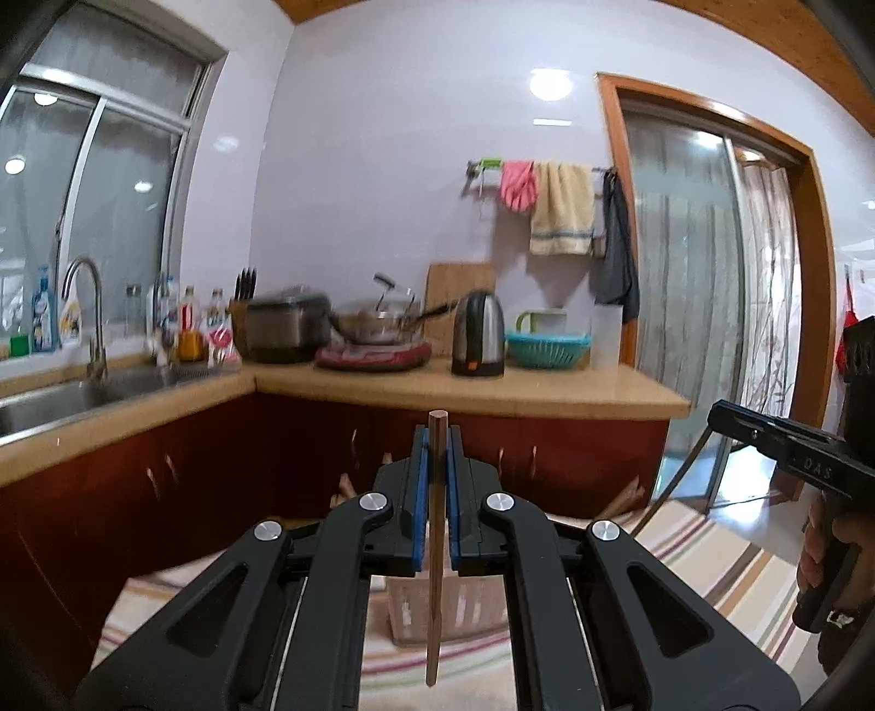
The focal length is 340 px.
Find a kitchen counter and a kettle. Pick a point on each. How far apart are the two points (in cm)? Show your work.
Kitchen counter: pixel (492, 385), depth ≈ 81.2 cm
Kettle: pixel (480, 333), depth ≈ 85.4 cm
Offset in the image plane ≈ 13.1 cm
Depth offset = 85.4 - 81.2 = 4.2 cm
Distance = √(offset in the image plane² + depth offset²) = √(13.1² + 4.2²) = 13.8 cm
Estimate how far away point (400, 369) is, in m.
0.937
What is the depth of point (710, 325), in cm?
131.3
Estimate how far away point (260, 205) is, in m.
1.421
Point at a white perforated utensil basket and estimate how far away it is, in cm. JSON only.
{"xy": [415, 605], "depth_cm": 26.3}
